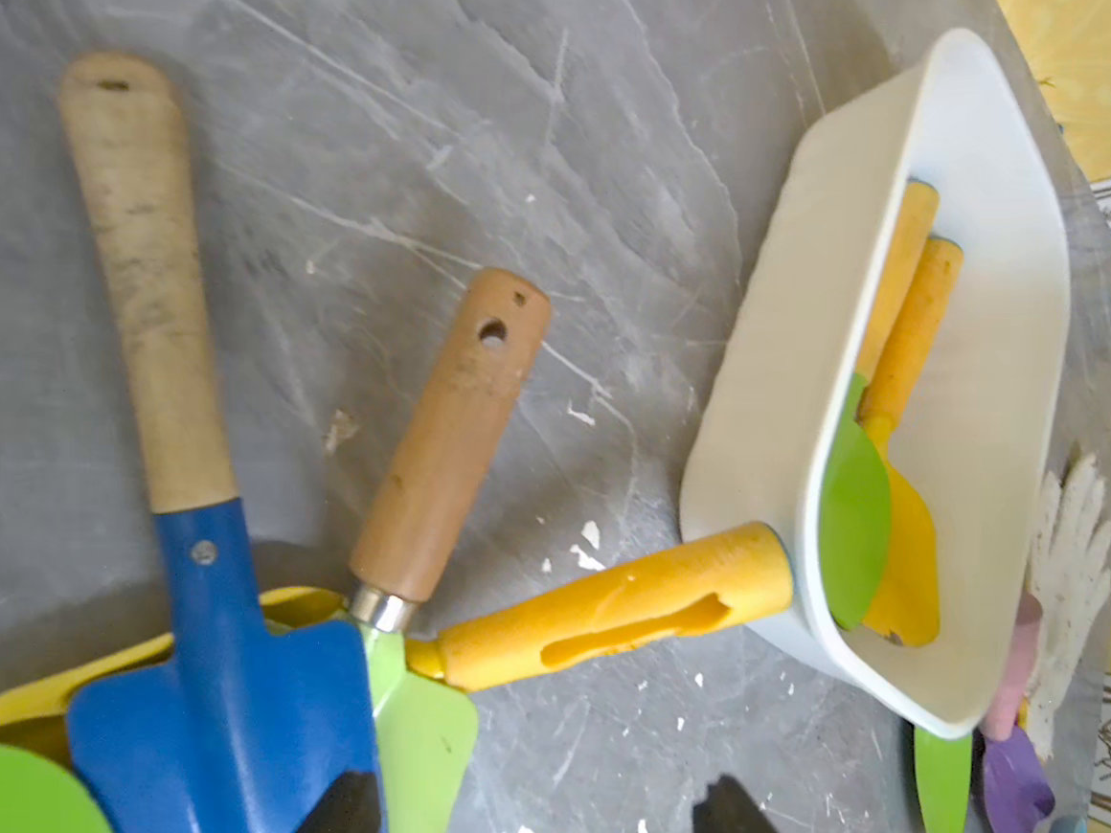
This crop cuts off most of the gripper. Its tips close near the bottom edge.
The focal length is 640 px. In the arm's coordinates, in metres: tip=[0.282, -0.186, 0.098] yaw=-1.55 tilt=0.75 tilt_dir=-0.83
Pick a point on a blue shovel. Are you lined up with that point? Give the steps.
Blue shovel: at (216, 738)
Going straight down, the gripper lands at: (346, 667)
Gap right in the image ≈ -0.028 m
Gap up in the image ≈ -0.011 m
Image right, in the arm's axes = (cos(yaw), sin(yaw)) = (cos(-1.55), sin(-1.55)) = (0.021, -1.000)
Image up, in the arm's axes = (-sin(yaw), cos(yaw)) = (1.000, 0.021)
Move = gap right × image right + gap up × image up = -0.028 × (0.021, -1.000) + (-0.011) × (1.000, 0.021) = (-0.012, 0.028) m
Target = tip + move = (0.282, -0.186) + (-0.012, 0.028) = (0.270, -0.158) m
Distance to move = √((-0.012)² + 0.028²) = 0.030 m
Lined up (within 0.02 m)? 0.030 ≥ 0.02, so no
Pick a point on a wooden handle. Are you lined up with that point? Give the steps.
Wooden handle: at (121, 112)
Going straight down, the gripper lands at: (346, 667)
Gap right in the image ≈ -0.047 m
Gap up in the image ≈ 0.114 m
Image right, in the arm's axes = (cos(yaw), sin(yaw)) = (cos(-1.55), sin(-1.55)) = (0.021, -1.000)
Image up, in the arm's axes = (-sin(yaw), cos(yaw)) = (1.000, 0.021)
Move = gap right × image right + gap up × image up = -0.047 × (0.021, -1.000) + 0.114 × (1.000, 0.021) = (0.113, 0.049) m
Target = tip + move = (0.282, -0.186) + (0.113, 0.049) = (0.395, -0.137) m
Distance to move = √(0.113² + 0.049²) = 0.123 m
Lined up (within 0.02 m)? 0.123 ≥ 0.02, so no
